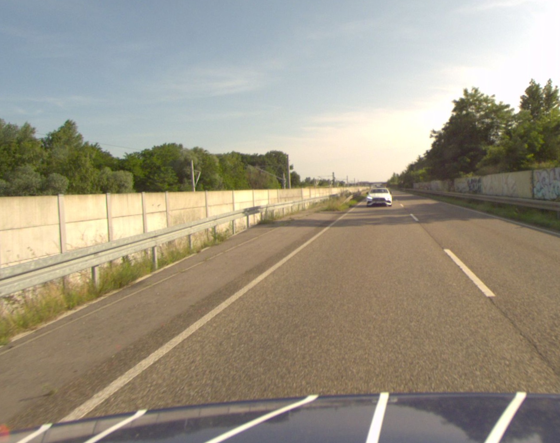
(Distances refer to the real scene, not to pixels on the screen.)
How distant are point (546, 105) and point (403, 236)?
48474 millimetres

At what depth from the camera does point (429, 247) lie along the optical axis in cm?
1006

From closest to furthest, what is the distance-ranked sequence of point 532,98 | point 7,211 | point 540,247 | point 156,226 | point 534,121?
point 540,247, point 7,211, point 156,226, point 534,121, point 532,98

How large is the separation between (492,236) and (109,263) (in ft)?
31.8

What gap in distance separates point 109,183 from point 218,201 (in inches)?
2093

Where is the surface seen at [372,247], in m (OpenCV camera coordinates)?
(2.62, 0.73, 10.92)

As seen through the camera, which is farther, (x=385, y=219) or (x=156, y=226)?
(x=156, y=226)

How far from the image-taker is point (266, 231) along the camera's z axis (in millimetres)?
15422

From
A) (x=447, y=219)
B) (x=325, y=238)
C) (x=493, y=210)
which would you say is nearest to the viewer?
(x=325, y=238)

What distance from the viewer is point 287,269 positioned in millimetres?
8732

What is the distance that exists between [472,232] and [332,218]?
940 centimetres

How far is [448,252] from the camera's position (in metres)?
9.07

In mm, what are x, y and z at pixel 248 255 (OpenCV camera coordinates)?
(-594, 813, 10626)

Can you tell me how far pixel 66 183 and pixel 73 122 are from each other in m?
19.5

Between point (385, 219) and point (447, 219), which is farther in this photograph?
point (385, 219)

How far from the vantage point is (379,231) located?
1421 centimetres

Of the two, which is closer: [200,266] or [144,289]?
[144,289]

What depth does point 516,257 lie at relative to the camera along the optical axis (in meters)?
7.87

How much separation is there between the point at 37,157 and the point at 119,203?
62.2 meters

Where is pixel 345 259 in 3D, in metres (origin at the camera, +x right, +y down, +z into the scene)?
(1.57, 0.87, 9.12)

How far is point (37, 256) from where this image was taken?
625 inches

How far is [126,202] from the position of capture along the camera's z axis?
2038cm

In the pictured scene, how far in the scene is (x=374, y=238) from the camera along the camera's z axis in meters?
12.4
